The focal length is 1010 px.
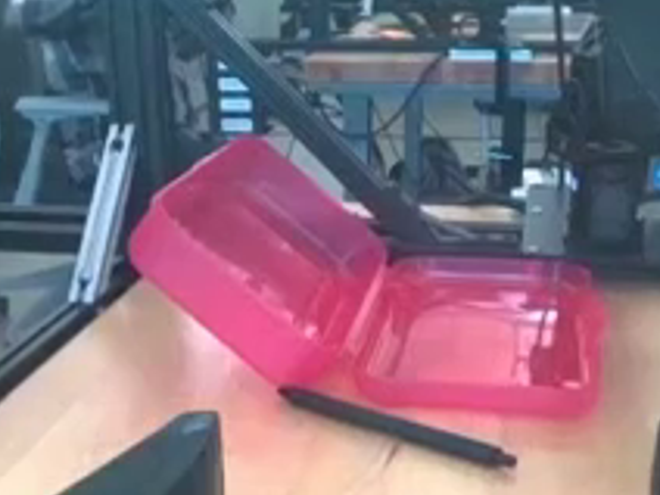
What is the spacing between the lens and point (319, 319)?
0.638 meters

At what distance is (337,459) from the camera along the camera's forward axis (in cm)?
49.5

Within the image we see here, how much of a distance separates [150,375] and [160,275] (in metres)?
0.070

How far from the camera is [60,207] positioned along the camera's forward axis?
2.844 feet

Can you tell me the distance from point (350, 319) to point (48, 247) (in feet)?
1.023

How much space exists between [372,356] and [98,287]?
0.737ft

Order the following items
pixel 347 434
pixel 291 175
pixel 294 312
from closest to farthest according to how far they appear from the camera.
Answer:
pixel 347 434
pixel 294 312
pixel 291 175

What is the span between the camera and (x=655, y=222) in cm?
72.8

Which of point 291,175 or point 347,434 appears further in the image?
point 291,175

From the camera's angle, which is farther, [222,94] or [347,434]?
[222,94]

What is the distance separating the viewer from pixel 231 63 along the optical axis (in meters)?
0.768

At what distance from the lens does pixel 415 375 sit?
584mm

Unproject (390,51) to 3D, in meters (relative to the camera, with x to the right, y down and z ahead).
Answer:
(0.125, -0.402, 2.105)

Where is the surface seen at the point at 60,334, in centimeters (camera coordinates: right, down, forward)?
(-17.5, 5.7, 65.7)

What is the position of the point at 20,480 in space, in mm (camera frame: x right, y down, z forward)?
(-149, 113, 483)

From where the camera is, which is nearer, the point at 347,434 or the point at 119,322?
the point at 347,434

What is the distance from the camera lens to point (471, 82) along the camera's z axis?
197.3 cm

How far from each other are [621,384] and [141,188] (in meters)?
0.400

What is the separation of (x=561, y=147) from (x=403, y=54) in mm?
1345

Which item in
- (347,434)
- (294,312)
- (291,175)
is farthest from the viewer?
(291,175)

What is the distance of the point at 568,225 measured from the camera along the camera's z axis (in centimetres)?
76.3

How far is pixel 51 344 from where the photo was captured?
646 mm

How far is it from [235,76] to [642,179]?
12.46 inches
